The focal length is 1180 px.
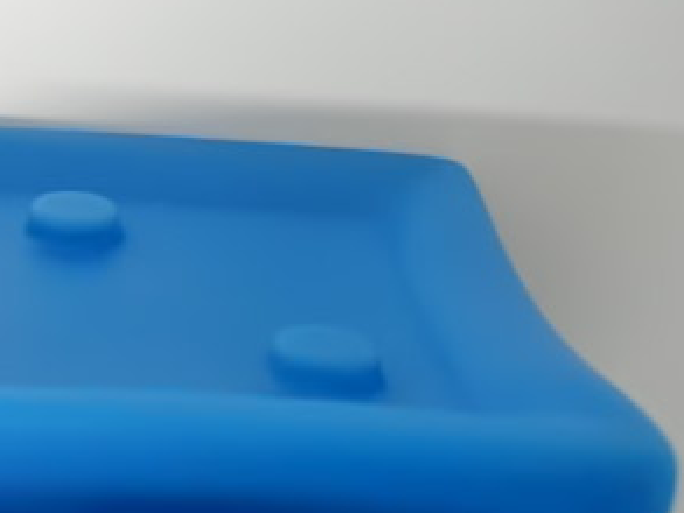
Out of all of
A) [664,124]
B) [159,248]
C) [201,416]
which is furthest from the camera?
[664,124]

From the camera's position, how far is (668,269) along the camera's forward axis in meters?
0.118

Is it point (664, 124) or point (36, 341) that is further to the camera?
point (664, 124)

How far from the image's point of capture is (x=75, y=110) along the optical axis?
106 mm

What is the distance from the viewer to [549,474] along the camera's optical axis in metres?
0.073

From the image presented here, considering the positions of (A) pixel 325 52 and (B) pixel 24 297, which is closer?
(B) pixel 24 297

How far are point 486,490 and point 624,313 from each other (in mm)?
52

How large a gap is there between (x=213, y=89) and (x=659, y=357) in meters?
0.051

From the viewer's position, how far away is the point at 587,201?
0.115 m

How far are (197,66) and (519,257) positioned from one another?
0.118 ft

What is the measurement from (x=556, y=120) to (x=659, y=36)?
1.2cm

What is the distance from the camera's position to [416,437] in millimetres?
71

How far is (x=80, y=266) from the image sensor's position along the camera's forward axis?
3.35 inches

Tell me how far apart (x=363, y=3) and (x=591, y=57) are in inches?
0.84

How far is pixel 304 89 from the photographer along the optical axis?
4.23 inches

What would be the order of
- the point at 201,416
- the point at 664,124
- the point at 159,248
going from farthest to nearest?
1. the point at 664,124
2. the point at 159,248
3. the point at 201,416

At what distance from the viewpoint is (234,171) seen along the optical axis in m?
0.100

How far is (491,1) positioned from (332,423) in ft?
0.165

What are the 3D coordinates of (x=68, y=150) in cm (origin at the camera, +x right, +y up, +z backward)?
(-2.3, 0.9, -9.9)

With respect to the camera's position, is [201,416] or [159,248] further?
[159,248]

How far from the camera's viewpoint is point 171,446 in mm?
68

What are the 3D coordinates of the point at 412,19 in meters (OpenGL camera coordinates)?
(0.006, 0.021, -0.106)

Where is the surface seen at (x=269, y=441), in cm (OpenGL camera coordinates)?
(-0.4, -1.1, -6.9)
